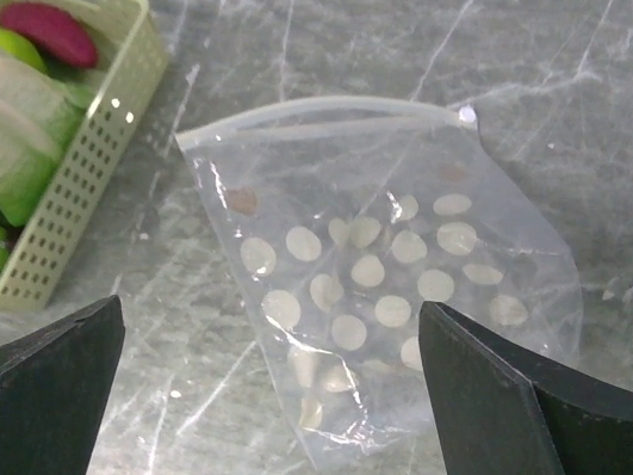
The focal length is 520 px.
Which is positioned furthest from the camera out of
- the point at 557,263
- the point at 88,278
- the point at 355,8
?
the point at 355,8

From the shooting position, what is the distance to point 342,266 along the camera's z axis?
0.448 metres

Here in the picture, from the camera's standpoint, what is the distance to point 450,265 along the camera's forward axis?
1.438 ft

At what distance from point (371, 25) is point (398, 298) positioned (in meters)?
0.261

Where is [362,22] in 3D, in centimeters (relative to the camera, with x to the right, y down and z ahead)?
(4.4, -20.6, 50.0)

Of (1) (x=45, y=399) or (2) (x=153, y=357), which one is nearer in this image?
(1) (x=45, y=399)

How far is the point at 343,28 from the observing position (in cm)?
50.0

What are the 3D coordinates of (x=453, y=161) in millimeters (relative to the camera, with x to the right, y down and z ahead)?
(117, -65, 452)

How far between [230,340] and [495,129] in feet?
0.976

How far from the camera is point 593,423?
6.5cm

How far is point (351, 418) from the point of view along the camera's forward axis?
13.63 inches

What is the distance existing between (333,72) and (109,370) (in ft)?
1.343

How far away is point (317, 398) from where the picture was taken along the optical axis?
0.363 metres

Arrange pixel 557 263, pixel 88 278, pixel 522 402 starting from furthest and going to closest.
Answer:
pixel 88 278, pixel 557 263, pixel 522 402

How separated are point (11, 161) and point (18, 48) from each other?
145 mm

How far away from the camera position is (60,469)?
0.105m

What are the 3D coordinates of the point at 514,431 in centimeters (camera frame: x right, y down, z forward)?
(3.3, 3.2, 8.6)

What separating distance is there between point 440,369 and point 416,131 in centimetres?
36.8

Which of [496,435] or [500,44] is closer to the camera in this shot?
[496,435]

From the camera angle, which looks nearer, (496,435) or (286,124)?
(496,435)

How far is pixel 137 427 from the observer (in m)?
0.426

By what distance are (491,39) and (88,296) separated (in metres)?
0.437

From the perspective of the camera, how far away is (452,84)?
48.0 centimetres
